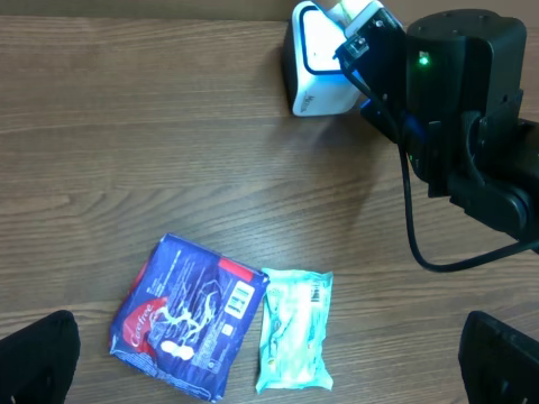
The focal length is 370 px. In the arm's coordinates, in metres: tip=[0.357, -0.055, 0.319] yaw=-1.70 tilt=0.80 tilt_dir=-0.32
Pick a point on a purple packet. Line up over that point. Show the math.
Purple packet: at (185, 314)
Where the gripper would land: (207, 327)
Error right in the picture ≈ -0.021 m
Error up in the picture ≈ 0.011 m
Picture right, in the arm's axes = (cos(yaw), sin(yaw)) = (cos(-1.70), sin(-1.70)) = (-0.129, -0.992)
Picture up, in the arm's axes = (-sin(yaw), cos(yaw)) = (0.992, -0.129)
Move = error right * picture right + error up * picture up = -0.021 * (-0.129, -0.992) + 0.011 * (0.992, -0.129) = (0.014, 0.019) m
Goal = tip + move = (0.357, -0.055) + (0.014, 0.019) = (0.371, -0.036) m
Length of the move = sqrt(0.014^2 + 0.019^2) = 0.024 m
Lined up to begin with (within 0.02 m)? 0.024 >= 0.02, so no
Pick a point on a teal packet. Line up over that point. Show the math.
Teal packet: at (298, 297)
Where the gripper would land: (207, 327)
Error right in the picture ≈ 0.099 m
Error up in the picture ≈ 0.032 m
Picture right, in the arm's axes = (cos(yaw), sin(yaw)) = (cos(-1.70), sin(-1.70)) = (-0.129, -0.992)
Picture up, in the arm's axes = (-sin(yaw), cos(yaw)) = (0.992, -0.129)
Move = error right * picture right + error up * picture up = 0.099 * (-0.129, -0.992) + 0.032 * (0.992, -0.129) = (0.019, -0.102) m
Goal = tip + move = (0.357, -0.055) + (0.019, -0.102) = (0.376, -0.157) m
Length of the move = sqrt(0.019^2 + (-0.102)^2) = 0.104 m
Lined up to begin with (within 0.02 m)? 0.104 >= 0.02, so no
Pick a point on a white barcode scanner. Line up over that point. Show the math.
White barcode scanner: at (322, 94)
Where the gripper would land: (207, 327)
Error right in the picture ≈ 0.130 m
Error up in the picture ≈ 0.281 m
Picture right, in the arm's axes = (cos(yaw), sin(yaw)) = (cos(-1.70), sin(-1.70)) = (-0.129, -0.992)
Picture up, in the arm's axes = (-sin(yaw), cos(yaw)) = (0.992, -0.129)
Move = error right * picture right + error up * picture up = 0.130 * (-0.129, -0.992) + 0.281 * (0.992, -0.129) = (0.262, -0.165) m
Goal = tip + move = (0.357, -0.055) + (0.262, -0.165) = (0.619, -0.220) m
Length of the move = sqrt(0.262^2 + (-0.165)^2) = 0.310 m
Lined up to begin with (within 0.02 m)? 0.310 >= 0.02, so no
